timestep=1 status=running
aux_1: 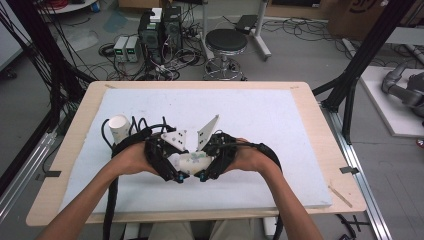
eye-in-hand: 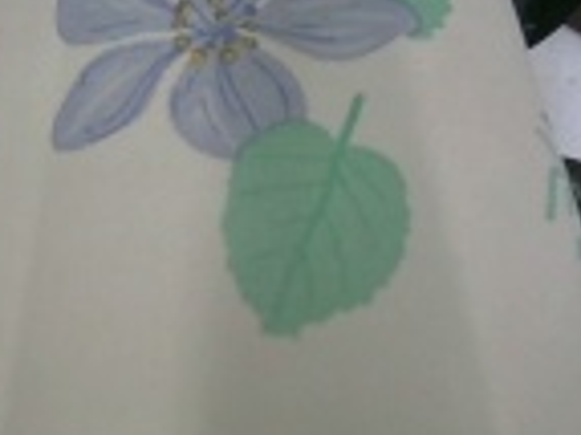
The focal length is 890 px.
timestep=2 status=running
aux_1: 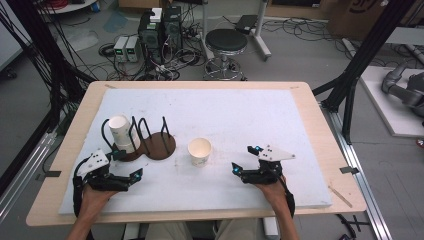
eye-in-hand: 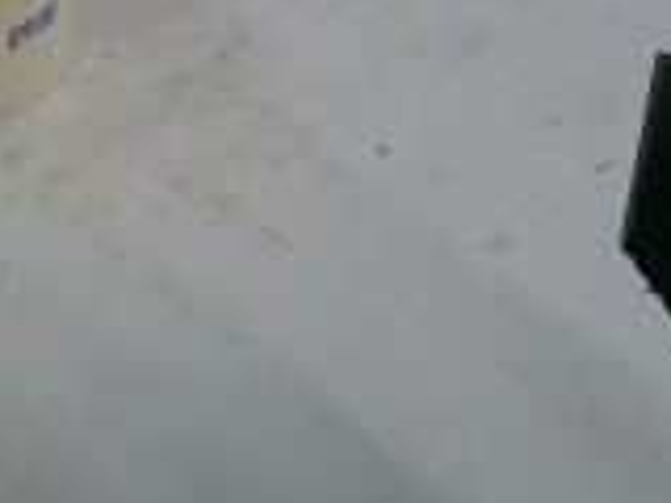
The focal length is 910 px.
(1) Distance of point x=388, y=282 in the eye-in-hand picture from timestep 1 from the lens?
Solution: Its depth is about 66 millimeters.
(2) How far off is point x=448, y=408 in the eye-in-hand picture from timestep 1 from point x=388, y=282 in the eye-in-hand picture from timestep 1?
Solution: Approximately 10 millimeters.
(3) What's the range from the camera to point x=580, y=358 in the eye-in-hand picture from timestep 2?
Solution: It's about 163 millimeters away.
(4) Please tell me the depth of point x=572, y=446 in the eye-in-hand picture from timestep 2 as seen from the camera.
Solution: It's about 152 millimeters away.
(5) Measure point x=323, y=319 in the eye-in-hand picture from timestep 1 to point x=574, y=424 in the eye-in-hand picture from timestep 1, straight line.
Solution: Straight line: 20 millimeters.
